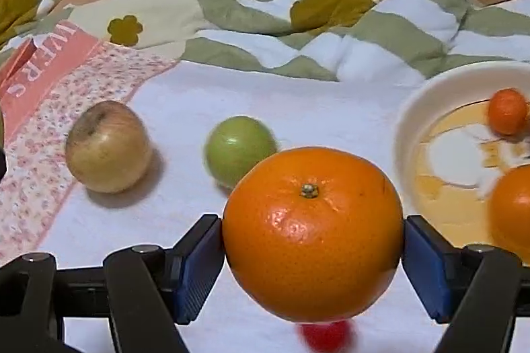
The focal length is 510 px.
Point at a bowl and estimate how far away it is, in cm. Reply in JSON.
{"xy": [468, 85], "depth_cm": 39.8}
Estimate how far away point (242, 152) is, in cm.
35.1
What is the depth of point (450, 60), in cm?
75.1
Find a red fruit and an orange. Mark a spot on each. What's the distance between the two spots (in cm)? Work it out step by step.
Red fruit: pixel (329, 339), depth ≈ 26.9 cm
Orange: pixel (315, 218), depth ≈ 12.4 cm
Offset across the image ≈ 10.7 cm
Depth offset = 26.9 − 12.4 = 14.5 cm
Total distance = √(offset across the image² + depth offset²) = √(10.7² + 14.5²) = 18.0 cm
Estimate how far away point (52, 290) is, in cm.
7.7
